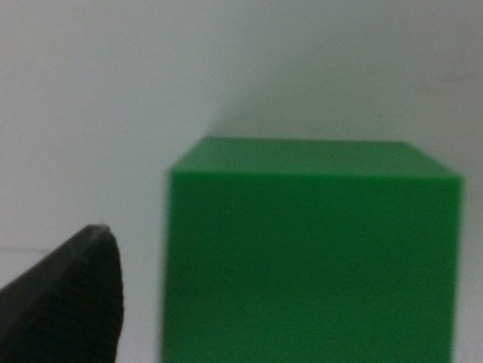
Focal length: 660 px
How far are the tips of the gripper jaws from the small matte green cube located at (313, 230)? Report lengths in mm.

15mm

